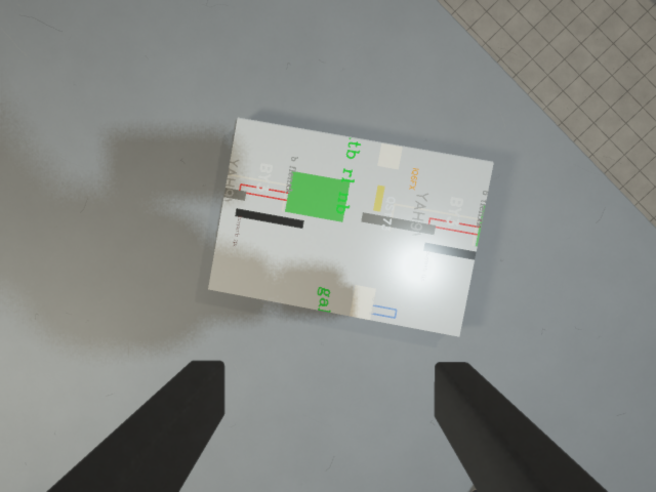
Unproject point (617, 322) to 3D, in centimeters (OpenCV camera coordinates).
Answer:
(22.2, 5.9, 28.6)

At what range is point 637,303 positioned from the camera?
0.28m

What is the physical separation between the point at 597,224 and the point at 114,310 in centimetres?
38.4

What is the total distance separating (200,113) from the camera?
293mm

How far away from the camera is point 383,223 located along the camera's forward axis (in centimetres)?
27.6

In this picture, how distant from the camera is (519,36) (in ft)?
3.08

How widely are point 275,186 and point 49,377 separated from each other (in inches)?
9.58

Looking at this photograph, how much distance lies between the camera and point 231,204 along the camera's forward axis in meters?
0.28

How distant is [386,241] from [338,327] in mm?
78

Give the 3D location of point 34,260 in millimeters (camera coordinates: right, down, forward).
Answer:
(-238, 12, 302)

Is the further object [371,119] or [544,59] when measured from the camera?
[544,59]

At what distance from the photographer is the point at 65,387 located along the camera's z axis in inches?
11.97

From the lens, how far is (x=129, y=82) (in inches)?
11.61

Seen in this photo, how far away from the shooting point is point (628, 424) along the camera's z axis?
28.8 cm

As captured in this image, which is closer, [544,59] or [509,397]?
[509,397]

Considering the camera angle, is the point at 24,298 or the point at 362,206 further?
the point at 24,298

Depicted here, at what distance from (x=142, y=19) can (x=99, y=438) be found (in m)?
0.34

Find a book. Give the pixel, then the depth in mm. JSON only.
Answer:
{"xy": [350, 226], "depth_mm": 277}
